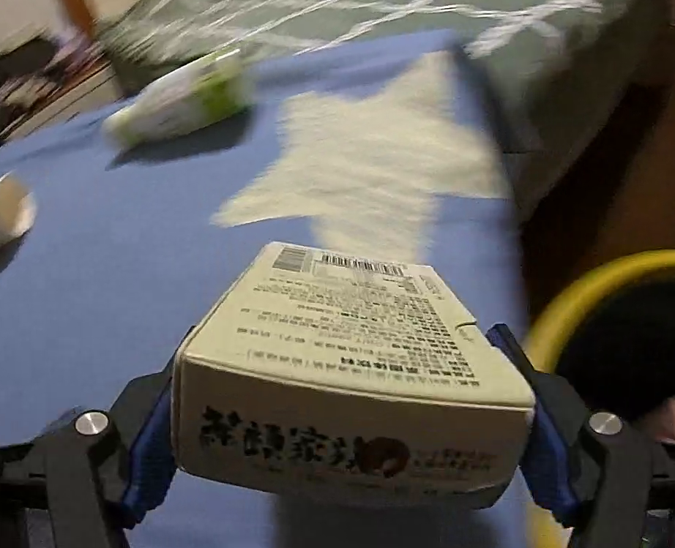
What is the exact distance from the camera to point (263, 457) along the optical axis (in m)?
0.080

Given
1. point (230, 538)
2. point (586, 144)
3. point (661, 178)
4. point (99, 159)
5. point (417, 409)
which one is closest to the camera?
point (417, 409)

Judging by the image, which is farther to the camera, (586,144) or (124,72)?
(124,72)

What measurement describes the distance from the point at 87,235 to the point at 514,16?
2.969 ft

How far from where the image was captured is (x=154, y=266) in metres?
0.283

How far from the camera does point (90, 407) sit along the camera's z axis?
0.218m

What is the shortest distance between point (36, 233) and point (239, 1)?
152.8 centimetres

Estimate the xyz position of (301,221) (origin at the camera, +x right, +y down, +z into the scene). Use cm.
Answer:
(-2.2, -3.2, 27.7)

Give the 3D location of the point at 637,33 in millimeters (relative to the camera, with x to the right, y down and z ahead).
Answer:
(1026, -784, 1111)

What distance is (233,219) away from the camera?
295 millimetres

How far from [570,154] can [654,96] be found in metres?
1.091

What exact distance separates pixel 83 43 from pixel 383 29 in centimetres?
172.6

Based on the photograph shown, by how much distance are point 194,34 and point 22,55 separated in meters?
1.030

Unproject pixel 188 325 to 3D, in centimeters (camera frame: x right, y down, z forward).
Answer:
(-8.3, 3.0, 24.3)

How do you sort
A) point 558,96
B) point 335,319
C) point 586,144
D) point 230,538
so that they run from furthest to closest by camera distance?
point 586,144 → point 558,96 → point 230,538 → point 335,319

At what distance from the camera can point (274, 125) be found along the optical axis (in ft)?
1.193

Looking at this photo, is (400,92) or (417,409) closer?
(417,409)

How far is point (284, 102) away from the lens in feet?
1.244

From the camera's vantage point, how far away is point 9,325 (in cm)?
28.2

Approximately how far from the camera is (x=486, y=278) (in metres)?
0.218

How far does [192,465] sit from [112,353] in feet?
0.626

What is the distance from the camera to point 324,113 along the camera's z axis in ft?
1.150
